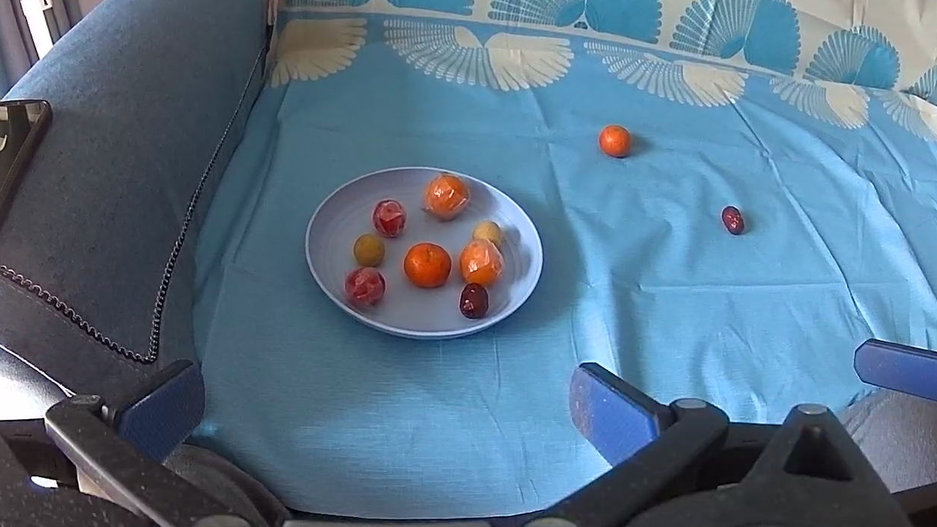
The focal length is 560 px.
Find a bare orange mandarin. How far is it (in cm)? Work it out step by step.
Position in the image: (427, 266)
Endpoints: (402, 265), (451, 265)
Size in the image = 451 - 402 = 49 px
Physical size: about 4.0 cm
Depth = focal length * physical size / size in the image = 560 * 4.0 / 49 = 45.7 cm
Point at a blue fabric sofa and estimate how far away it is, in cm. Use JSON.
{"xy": [135, 119], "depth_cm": 40.3}
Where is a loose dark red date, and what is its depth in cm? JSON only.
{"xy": [732, 220], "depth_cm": 51.5}
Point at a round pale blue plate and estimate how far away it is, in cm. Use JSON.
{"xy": [331, 217], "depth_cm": 49.4}
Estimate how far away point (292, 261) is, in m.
0.467
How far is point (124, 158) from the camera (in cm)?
37.5
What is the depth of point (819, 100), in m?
0.727
